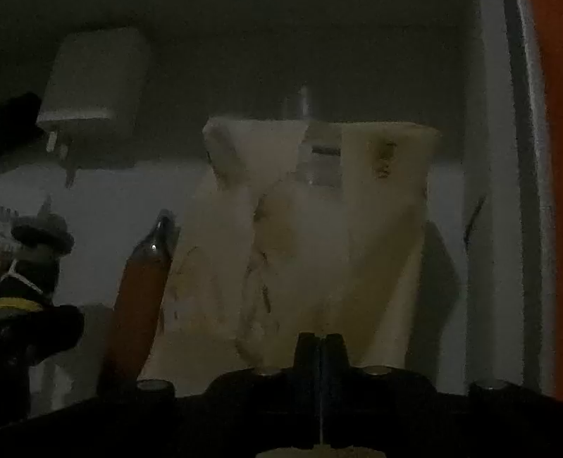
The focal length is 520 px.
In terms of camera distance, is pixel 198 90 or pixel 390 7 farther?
pixel 198 90

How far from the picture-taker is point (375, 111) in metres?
0.256

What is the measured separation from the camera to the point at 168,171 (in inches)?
10.82

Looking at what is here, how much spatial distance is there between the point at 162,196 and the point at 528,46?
0.654ft

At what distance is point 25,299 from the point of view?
21.2 cm

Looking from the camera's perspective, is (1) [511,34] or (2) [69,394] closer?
(1) [511,34]

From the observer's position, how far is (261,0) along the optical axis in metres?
0.248

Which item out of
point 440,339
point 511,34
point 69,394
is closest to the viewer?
point 511,34

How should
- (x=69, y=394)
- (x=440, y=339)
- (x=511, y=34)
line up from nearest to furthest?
(x=511, y=34) → (x=440, y=339) → (x=69, y=394)

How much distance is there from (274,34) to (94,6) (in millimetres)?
103

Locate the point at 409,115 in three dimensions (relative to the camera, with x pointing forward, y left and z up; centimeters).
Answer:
(25.2, -6.3, 5.7)

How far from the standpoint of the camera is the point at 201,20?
0.880ft

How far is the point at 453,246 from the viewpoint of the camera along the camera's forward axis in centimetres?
23.1

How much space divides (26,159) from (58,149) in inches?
1.21

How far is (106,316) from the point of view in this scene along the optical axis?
26.4cm

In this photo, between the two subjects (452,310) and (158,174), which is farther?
(158,174)

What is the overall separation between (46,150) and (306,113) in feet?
0.529

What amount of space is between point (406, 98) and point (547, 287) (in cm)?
16.7

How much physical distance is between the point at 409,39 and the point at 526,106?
15.4 cm

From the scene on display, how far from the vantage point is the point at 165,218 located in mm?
261

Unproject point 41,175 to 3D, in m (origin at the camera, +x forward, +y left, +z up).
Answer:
(0.295, 0.145, 0.031)

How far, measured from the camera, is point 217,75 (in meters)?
0.281

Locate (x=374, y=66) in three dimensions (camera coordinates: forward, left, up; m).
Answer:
(0.261, -0.048, 0.084)
